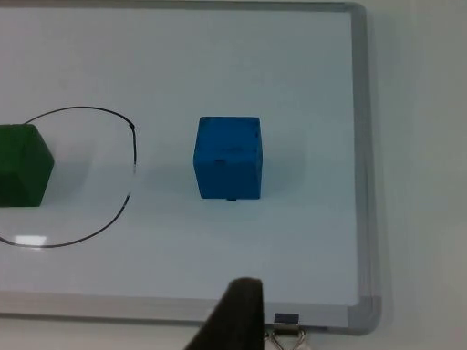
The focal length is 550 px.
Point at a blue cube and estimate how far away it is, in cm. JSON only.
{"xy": [229, 148], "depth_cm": 42.9}
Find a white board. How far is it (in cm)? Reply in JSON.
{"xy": [166, 67], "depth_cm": 57.8}
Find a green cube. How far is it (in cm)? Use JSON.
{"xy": [25, 161], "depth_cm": 44.1}
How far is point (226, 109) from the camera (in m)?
0.535
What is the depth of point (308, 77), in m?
0.561
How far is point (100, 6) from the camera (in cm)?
65.3
